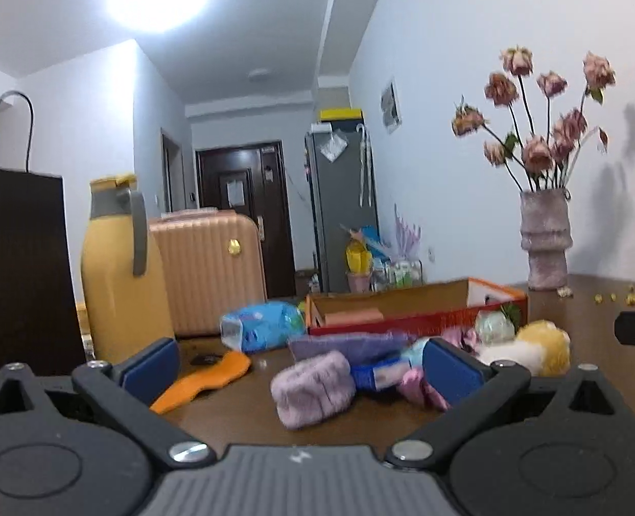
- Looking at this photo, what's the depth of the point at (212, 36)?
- Looks like 2.963m.
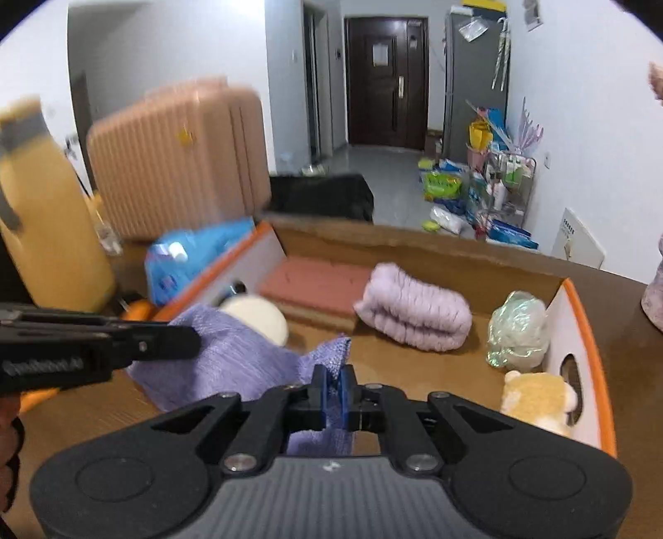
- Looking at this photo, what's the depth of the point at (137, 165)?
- Looks like 0.365m.
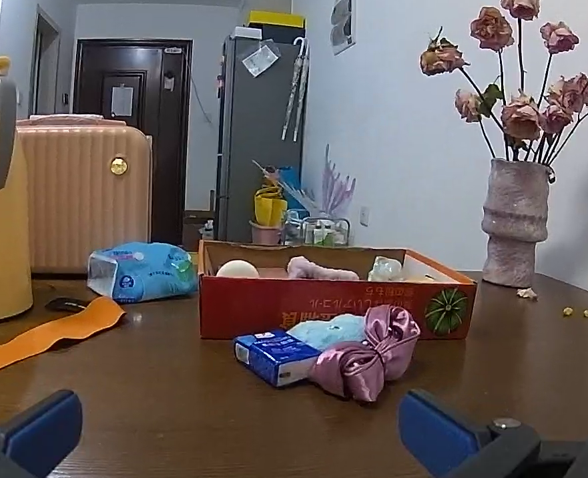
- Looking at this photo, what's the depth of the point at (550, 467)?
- Looks like 0.081m.
